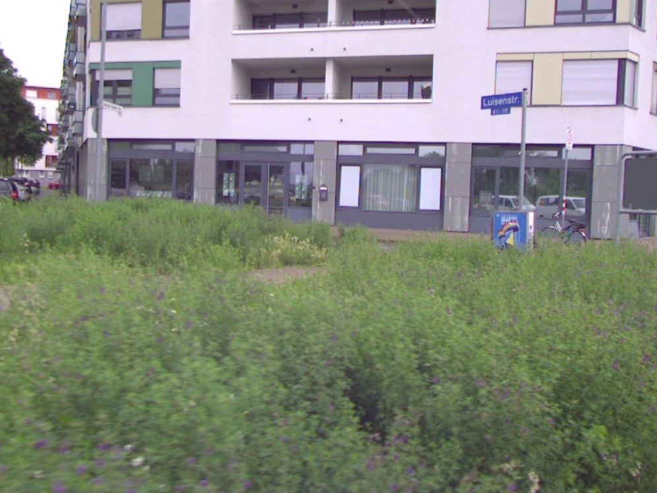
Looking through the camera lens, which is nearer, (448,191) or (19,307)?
(19,307)

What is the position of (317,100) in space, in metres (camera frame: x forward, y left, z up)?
(29.10, 0.56, 6.31)

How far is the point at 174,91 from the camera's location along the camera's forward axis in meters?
30.1

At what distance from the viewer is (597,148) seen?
24.4 meters

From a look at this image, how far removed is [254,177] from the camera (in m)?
33.1

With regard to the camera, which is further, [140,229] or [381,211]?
[381,211]

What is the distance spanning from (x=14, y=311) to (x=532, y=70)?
2314cm

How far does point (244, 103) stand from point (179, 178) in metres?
8.31

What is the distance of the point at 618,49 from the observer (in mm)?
24029

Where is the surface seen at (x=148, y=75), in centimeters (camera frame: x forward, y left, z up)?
(2708, 776, 706)

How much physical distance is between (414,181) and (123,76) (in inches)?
519

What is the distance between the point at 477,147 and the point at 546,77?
331 cm

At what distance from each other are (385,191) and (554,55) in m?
7.67

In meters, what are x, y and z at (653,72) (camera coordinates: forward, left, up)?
(25.49, -11.96, 6.27)

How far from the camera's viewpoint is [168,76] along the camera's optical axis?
1063 inches

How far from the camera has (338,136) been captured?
84.8ft

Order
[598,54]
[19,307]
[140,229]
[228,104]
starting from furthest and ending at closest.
[228,104]
[598,54]
[140,229]
[19,307]

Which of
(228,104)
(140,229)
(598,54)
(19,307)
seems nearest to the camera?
(19,307)

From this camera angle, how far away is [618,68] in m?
24.2

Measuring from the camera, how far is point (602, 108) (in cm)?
2422

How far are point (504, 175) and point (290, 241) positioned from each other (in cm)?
1445

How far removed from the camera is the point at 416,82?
31060mm
